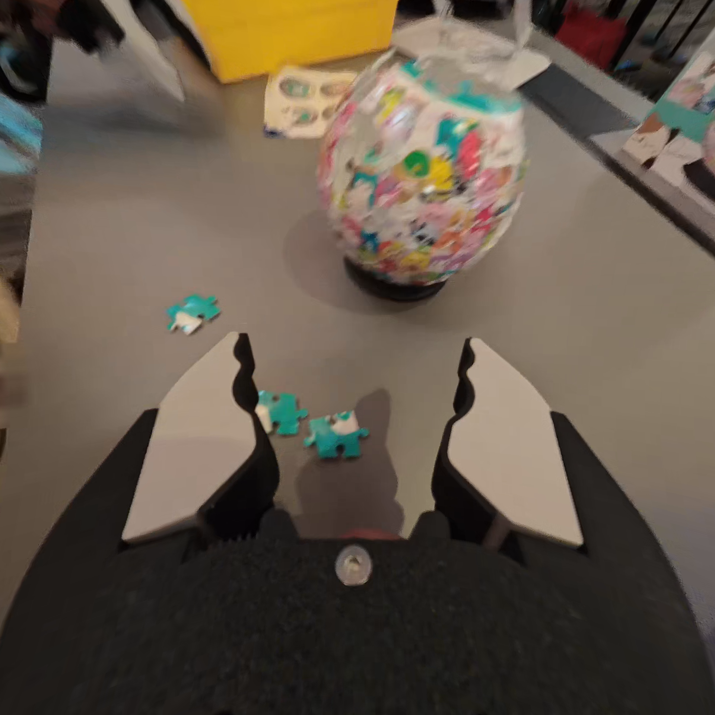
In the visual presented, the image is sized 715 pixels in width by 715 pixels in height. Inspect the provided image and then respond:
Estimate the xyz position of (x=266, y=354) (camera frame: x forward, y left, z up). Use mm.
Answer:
(213, 64, 2)

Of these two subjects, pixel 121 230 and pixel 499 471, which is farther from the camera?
pixel 121 230

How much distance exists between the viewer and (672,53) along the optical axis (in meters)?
2.269

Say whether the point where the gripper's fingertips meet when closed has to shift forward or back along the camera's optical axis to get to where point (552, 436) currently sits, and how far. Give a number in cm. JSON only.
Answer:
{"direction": "back", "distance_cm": 6.5}

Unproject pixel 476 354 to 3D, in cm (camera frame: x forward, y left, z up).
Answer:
(10.9, -4.3, 0.1)

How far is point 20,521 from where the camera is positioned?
0.521ft

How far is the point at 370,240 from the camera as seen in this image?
0.172 meters

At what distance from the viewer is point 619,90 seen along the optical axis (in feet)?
1.459

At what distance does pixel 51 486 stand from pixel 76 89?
1.503 feet

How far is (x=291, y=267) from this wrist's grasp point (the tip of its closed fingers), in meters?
0.138

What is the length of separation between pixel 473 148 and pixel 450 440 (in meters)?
0.139

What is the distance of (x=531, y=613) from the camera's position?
0.044 meters

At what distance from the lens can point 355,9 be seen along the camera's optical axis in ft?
1.290

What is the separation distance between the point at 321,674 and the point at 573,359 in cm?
25.7

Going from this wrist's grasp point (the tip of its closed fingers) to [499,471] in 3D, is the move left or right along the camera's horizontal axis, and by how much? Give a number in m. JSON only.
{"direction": "right", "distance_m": 0.033}

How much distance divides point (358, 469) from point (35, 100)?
4.342ft

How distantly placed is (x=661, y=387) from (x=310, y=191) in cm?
33.8

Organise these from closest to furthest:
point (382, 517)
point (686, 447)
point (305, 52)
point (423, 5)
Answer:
point (382, 517) < point (686, 447) < point (305, 52) < point (423, 5)

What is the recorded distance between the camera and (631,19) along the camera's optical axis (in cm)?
186.7

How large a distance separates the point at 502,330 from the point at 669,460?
0.133 meters

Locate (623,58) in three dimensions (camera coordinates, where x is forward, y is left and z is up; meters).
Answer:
(2.258, -2.003, 2.253)

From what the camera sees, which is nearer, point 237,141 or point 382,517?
point 382,517

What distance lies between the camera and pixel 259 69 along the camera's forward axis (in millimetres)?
390

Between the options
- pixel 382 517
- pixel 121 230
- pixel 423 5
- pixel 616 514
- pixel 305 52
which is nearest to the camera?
pixel 616 514

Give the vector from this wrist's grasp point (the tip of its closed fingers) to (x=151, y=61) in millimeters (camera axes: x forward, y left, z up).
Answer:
(123, 183, 252)

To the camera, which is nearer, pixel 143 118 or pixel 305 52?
pixel 143 118

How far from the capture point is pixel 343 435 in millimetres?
188
